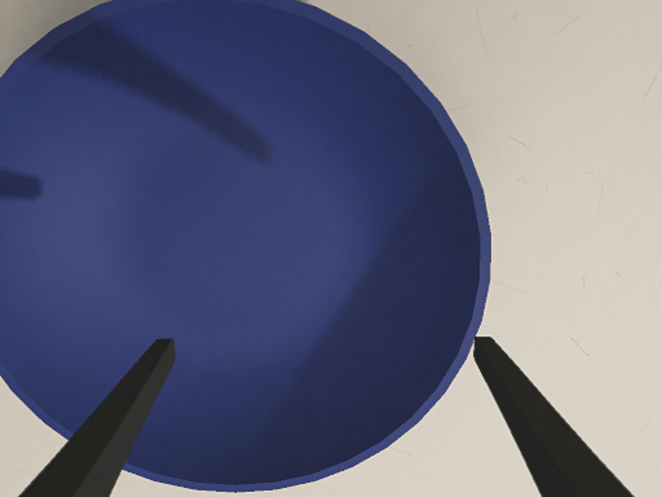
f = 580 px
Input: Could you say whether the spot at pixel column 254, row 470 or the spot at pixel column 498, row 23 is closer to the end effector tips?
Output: the spot at pixel column 254, row 470
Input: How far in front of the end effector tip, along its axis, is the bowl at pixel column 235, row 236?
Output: 5.7 cm
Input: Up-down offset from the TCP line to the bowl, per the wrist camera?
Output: 1.1 cm up
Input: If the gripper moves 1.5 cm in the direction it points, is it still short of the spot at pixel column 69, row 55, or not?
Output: yes
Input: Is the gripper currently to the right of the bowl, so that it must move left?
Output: yes
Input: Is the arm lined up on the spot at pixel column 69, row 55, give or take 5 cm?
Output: no
